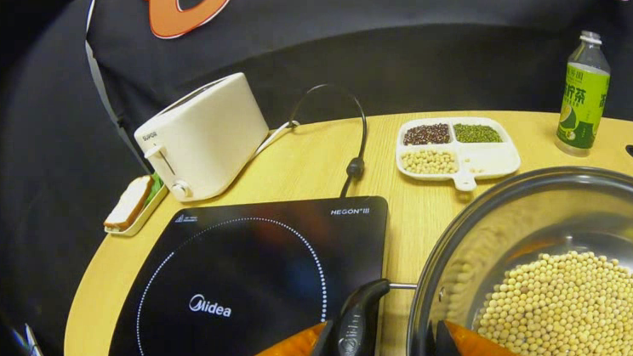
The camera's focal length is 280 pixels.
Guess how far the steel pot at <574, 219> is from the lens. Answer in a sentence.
That's 13.8 cm.

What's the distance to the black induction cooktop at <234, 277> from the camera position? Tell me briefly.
20.5 cm from the camera.

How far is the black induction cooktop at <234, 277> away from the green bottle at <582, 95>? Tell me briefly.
Just about 43.0 cm.

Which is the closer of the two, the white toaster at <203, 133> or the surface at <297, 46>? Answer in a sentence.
The white toaster at <203, 133> is closer to the camera.

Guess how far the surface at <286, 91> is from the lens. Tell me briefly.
About 56.1 cm from the camera.

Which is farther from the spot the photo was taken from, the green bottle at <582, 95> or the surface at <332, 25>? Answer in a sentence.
I think the surface at <332, 25>.

